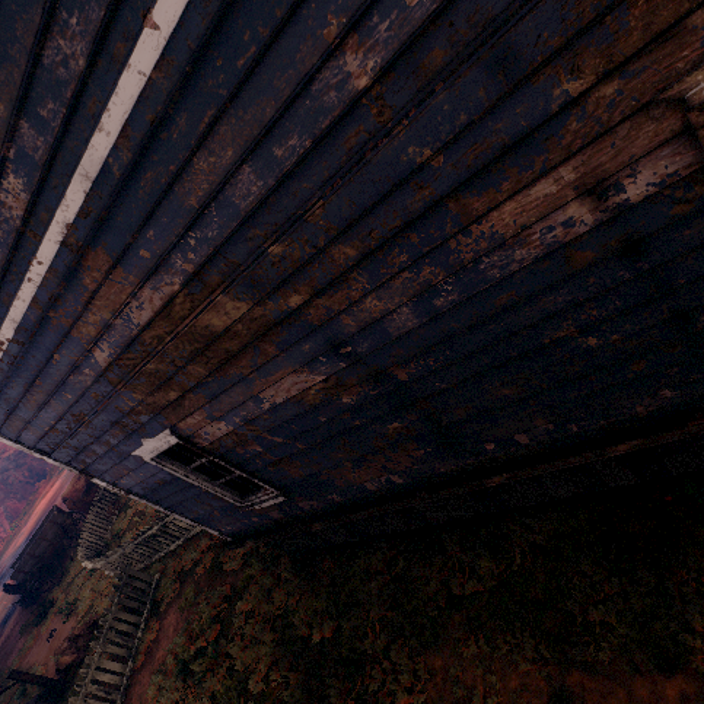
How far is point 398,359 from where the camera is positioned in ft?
11.6

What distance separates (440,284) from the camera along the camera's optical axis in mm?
2943

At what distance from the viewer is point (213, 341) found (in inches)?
152

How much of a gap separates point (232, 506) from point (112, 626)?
253 inches

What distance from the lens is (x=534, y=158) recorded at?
7.35 ft

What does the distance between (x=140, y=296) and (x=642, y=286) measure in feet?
11.2

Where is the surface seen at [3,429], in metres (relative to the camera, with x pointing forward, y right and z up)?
(6.06, -4.32, -0.97)

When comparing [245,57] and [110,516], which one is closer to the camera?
[245,57]

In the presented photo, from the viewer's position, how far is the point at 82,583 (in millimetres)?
16609

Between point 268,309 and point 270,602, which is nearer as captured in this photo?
point 268,309

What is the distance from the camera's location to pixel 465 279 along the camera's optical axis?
286 centimetres

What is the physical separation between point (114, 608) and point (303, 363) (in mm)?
9989

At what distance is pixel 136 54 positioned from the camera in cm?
229

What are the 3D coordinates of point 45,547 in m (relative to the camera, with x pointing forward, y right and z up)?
(19.22, -12.15, -7.81)

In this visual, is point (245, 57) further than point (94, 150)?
No

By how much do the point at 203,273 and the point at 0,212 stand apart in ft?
4.48

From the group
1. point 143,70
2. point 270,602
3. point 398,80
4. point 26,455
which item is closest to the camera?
point 398,80

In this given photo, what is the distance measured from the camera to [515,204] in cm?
244

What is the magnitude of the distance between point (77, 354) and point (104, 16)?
3.00 meters

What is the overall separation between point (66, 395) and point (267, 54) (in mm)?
4269

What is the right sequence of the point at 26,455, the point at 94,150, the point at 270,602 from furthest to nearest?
the point at 26,455, the point at 270,602, the point at 94,150

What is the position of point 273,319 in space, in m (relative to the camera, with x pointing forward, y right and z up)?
(3.49, -0.57, 0.24)

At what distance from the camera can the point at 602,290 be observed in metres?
2.72
